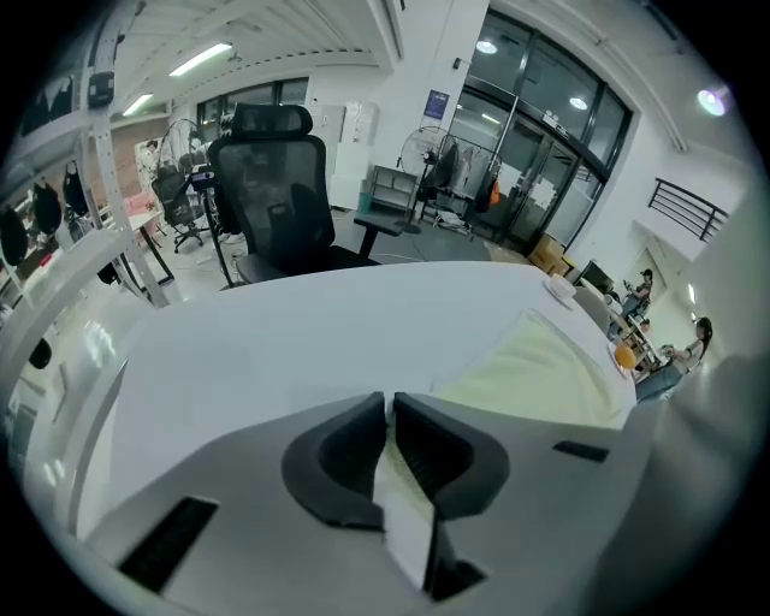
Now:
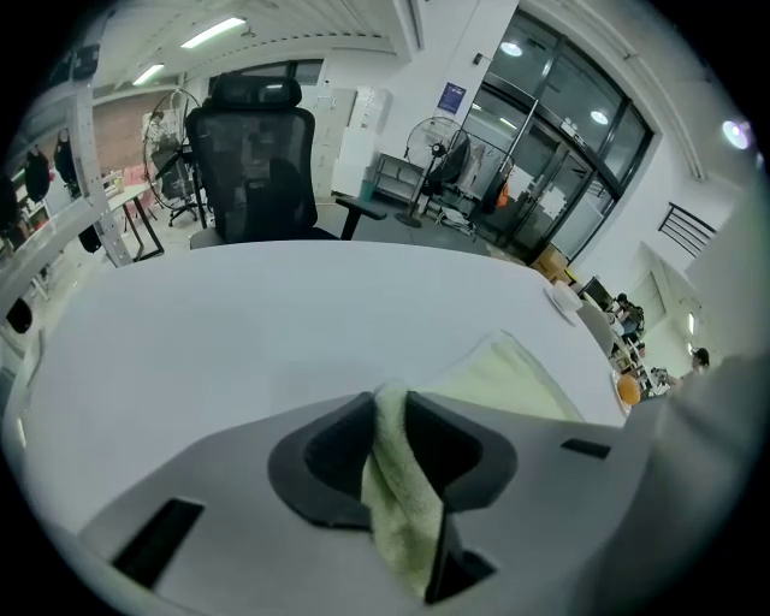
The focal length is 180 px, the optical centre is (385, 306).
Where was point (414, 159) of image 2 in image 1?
[407, 168]
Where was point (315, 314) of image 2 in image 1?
[406, 319]
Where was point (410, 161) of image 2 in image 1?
[404, 170]
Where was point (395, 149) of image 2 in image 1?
[387, 160]
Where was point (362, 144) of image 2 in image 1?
[356, 158]
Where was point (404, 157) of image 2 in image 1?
[397, 166]
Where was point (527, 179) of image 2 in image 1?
[516, 174]
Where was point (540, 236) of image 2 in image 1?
[535, 227]
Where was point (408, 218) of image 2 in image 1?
[407, 225]
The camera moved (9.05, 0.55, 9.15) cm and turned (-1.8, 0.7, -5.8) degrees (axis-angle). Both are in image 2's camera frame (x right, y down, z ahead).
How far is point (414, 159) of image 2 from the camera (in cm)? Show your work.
Match in image 1: (407, 168)
Lens distortion: too large to triangulate
Estimated depth: about 220.1 cm
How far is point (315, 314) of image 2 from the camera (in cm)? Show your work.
Match in image 1: (406, 319)
Lens distortion: small
Corrected for the turn = (406, 319) rotated by (1.8, -0.7, 5.8) degrees = (403, 315)
Disparity in x = 403 - 315 = 88 px
Pixels from centre = 403 - 385 = 18 px
Depth = (focal length * move right - pixels from centre * move ahead) / disparity = (180 * 9.05 - 18 * 9.15) / 88 = (1629 - 164.7) / 88 = 1464.3 / 88 = 16.6 cm
